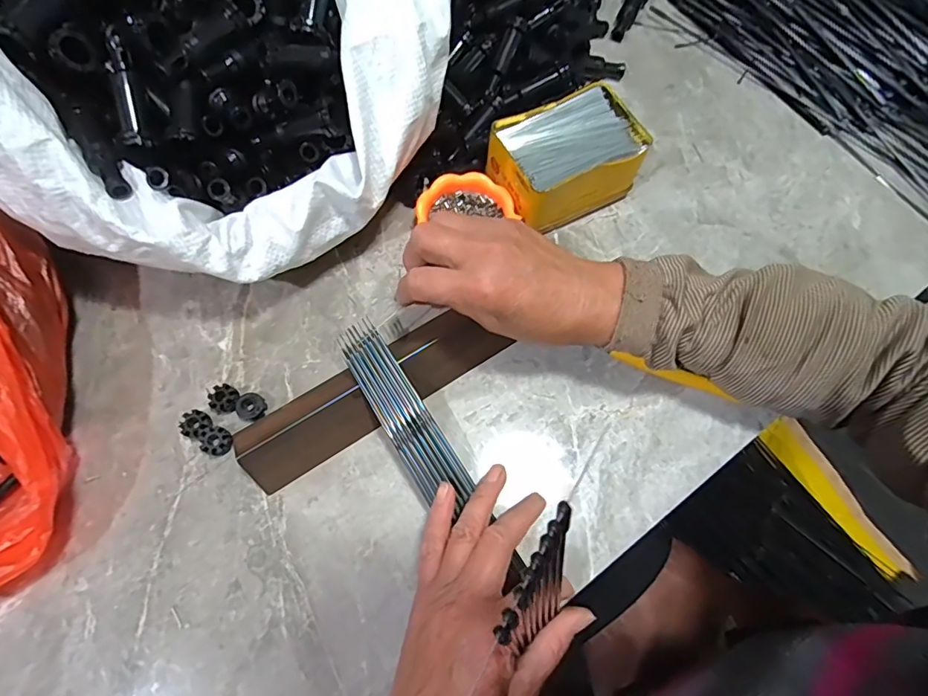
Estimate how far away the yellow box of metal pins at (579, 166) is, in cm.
40.3
